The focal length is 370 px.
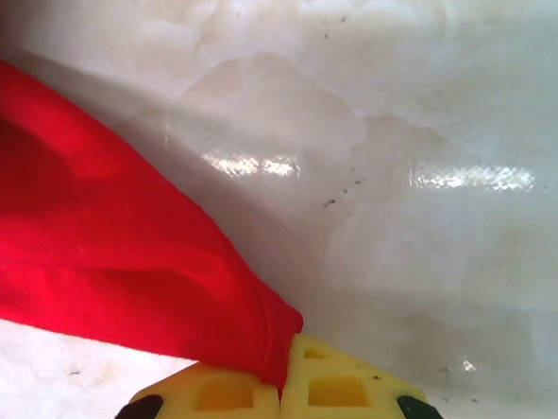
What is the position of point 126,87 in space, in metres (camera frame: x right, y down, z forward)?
(-0.040, -0.032, 0.097)

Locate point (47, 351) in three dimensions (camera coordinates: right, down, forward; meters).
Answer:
(-0.072, 0.044, 0.114)

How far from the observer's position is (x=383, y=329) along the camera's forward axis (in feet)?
0.307

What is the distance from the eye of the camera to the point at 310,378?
69 mm

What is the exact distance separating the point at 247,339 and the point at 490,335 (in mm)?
59

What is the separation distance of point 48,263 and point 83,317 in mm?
16

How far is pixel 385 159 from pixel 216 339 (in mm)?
56

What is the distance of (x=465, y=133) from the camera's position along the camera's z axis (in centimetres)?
8.3

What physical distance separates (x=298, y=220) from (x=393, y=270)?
26mm

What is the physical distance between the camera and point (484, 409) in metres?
0.092

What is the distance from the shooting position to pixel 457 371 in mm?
92

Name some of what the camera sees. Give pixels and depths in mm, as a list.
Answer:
- red shirt (91, 258): 88 mm

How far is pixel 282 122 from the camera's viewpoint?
9.1 centimetres

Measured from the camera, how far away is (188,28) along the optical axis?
0.092 metres

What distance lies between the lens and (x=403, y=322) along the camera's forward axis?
0.303 ft
